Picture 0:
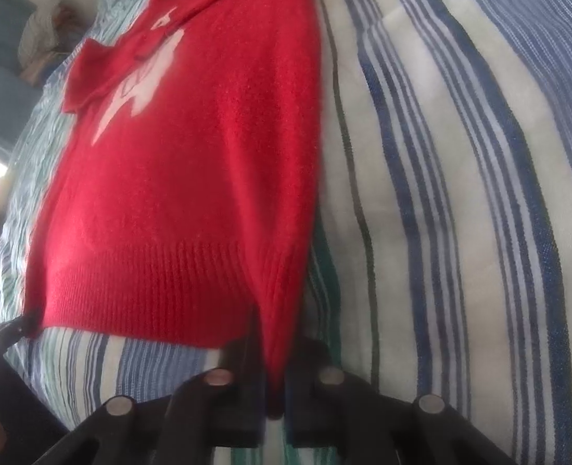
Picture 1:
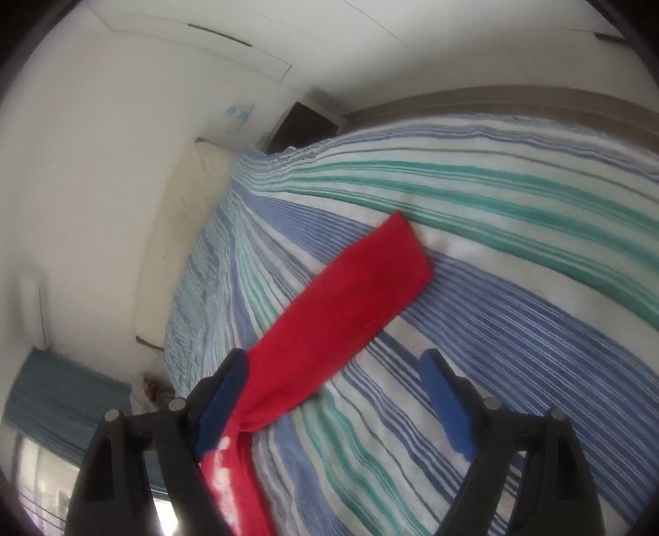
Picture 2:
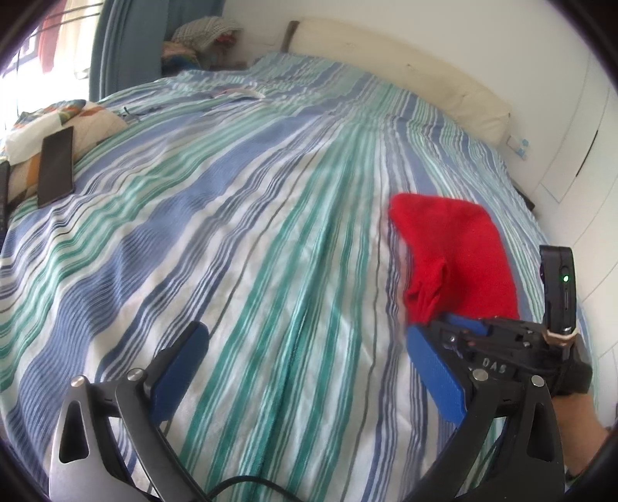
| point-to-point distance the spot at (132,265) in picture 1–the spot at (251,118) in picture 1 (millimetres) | 1435 |
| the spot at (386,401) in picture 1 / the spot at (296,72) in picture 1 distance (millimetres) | 1692 |
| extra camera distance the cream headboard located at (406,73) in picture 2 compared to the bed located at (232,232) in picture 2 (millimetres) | 873 |
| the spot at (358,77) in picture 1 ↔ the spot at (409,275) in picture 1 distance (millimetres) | 1282 |
